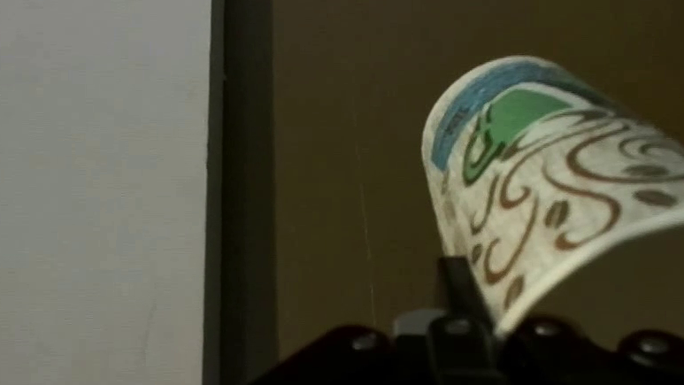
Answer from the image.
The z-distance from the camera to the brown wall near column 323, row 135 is 0.48 meters.
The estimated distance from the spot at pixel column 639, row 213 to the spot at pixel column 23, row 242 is 0.38 meters.
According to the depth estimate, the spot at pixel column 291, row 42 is 0.53 meters from the camera.
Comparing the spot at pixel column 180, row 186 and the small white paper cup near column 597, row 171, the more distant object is the spot at pixel column 180, row 186.
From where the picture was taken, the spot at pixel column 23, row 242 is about 0.41 meters away.
